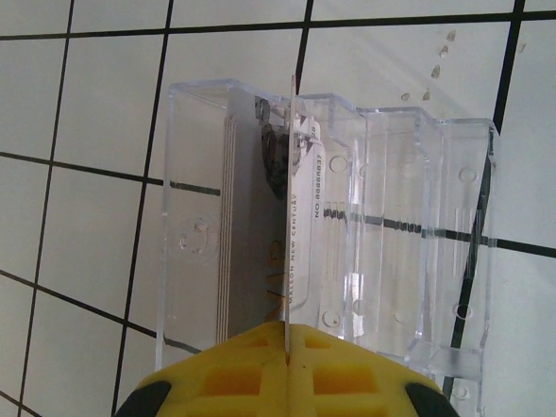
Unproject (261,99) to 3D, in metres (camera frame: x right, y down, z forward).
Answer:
(-0.005, -0.031, 0.107)

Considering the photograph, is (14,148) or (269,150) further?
(14,148)

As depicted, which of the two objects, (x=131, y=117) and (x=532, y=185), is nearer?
(x=532, y=185)

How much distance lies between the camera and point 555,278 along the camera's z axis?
155mm

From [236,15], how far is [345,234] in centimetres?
14.5

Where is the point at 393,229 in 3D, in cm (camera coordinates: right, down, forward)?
(5.6, 1.0, 18.2)

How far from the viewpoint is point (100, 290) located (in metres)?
0.266

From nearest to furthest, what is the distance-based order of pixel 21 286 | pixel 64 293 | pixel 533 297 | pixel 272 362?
pixel 272 362
pixel 533 297
pixel 64 293
pixel 21 286

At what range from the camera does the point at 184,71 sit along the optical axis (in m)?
0.238

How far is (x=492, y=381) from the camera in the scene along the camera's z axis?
0.163 metres

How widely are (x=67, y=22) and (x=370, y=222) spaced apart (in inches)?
10.93

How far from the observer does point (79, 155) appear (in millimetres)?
278

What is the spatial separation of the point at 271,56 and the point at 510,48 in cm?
11.8

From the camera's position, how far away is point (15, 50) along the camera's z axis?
12.36 inches

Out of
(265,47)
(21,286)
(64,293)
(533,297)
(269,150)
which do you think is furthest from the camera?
(21,286)

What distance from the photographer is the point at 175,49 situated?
24.2 cm

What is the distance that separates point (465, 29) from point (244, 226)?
0.149 metres

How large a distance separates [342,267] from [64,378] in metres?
0.236

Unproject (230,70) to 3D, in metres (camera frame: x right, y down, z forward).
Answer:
(-0.028, -0.083, 0.223)

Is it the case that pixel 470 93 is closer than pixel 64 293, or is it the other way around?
pixel 470 93

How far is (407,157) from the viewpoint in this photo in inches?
7.09

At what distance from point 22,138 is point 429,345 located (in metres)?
0.337

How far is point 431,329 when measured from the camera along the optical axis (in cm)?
17.4
